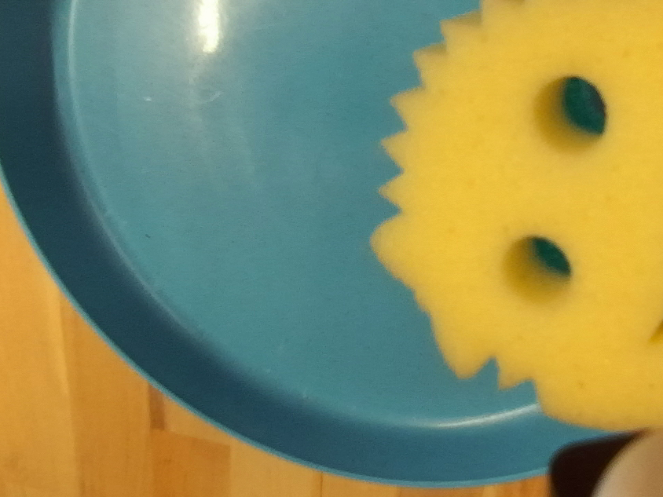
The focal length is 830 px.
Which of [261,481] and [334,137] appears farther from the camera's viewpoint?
[261,481]

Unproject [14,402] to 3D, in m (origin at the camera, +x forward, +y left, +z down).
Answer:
(0.385, 0.131, 0.065)

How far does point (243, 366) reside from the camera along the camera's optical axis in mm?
330

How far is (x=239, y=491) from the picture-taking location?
371 mm

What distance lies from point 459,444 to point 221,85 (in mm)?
151

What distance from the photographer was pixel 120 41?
28.3 cm

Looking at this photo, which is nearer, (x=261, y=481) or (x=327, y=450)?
(x=327, y=450)

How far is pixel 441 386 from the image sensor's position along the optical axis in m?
0.307

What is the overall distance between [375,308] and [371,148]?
61 millimetres

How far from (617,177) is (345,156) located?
0.129 m

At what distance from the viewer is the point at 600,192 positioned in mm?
163

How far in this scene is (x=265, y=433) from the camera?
0.320 meters

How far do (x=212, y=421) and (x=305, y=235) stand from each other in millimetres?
79

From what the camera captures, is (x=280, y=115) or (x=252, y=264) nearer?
(x=280, y=115)

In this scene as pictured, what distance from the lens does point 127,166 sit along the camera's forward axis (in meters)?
0.305

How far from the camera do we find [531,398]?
0.296m

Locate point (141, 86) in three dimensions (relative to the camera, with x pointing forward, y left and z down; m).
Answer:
(0.289, 0.061, -0.053)
